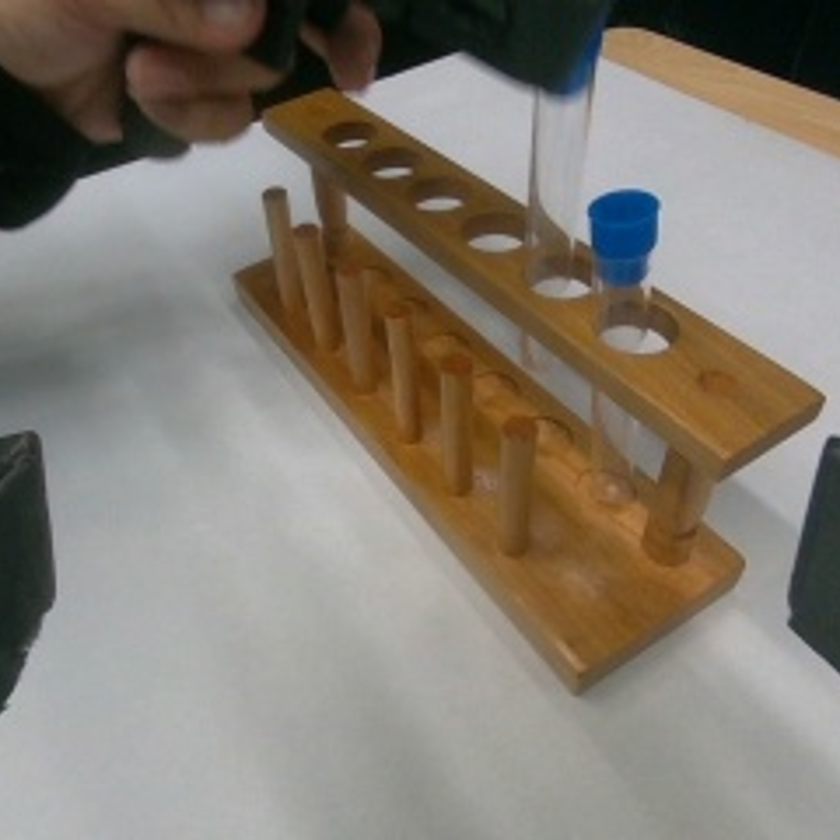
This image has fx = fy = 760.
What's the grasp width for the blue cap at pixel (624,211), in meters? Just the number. 0.015
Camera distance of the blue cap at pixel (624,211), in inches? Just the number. 7.2
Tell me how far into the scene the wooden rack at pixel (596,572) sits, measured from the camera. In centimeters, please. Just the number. 23.6
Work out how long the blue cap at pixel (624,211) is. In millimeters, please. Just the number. 23
